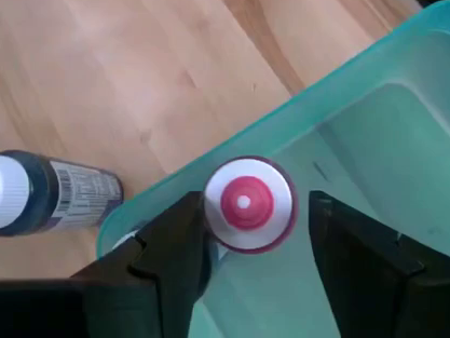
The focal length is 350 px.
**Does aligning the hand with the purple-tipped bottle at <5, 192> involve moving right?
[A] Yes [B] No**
B

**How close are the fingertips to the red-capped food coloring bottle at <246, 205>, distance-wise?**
0.9 centimeters

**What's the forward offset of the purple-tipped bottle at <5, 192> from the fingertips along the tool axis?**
1.1 centimeters

